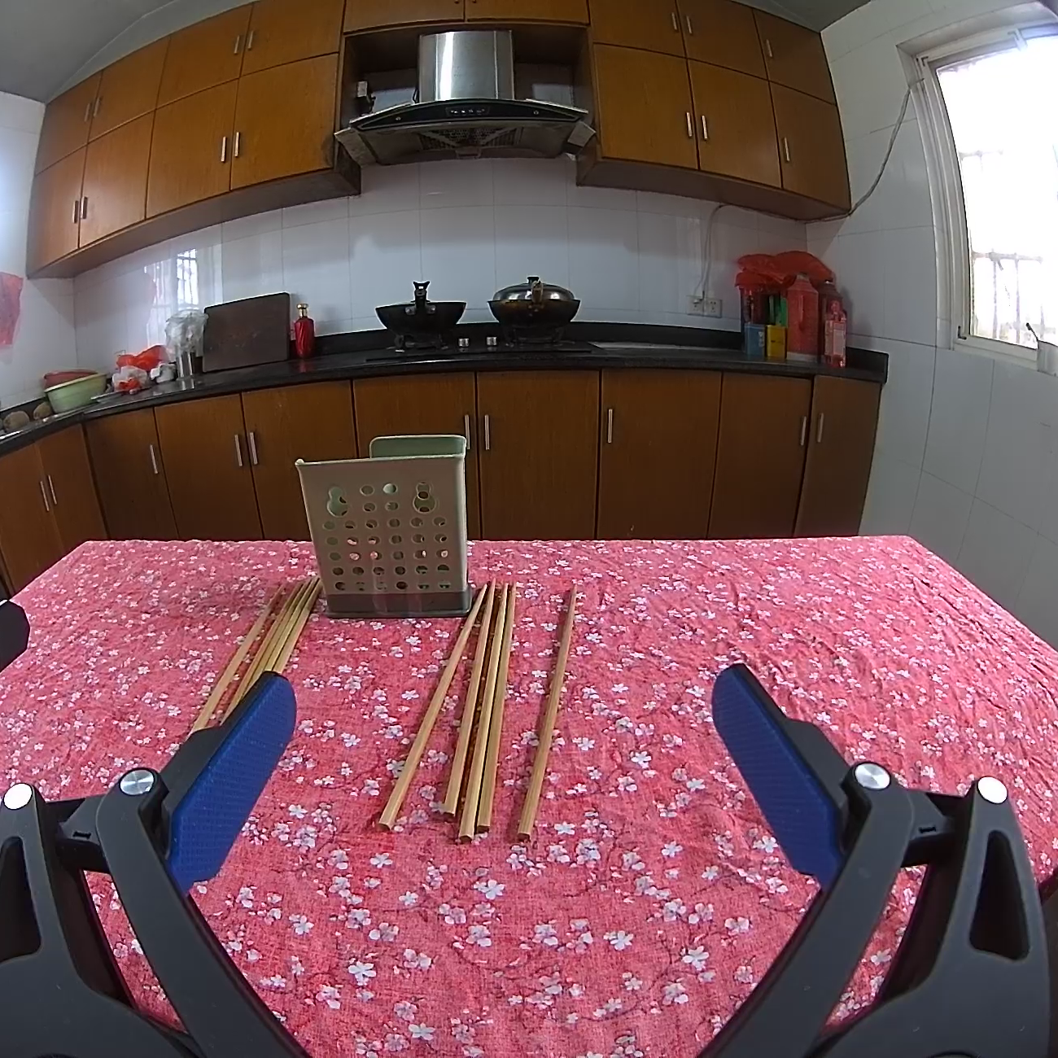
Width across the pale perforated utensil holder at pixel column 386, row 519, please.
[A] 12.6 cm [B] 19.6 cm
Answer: A
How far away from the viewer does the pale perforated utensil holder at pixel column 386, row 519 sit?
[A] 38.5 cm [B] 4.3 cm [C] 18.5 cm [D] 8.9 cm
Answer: A
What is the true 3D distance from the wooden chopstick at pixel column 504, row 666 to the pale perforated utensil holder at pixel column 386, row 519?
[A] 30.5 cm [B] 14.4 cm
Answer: B
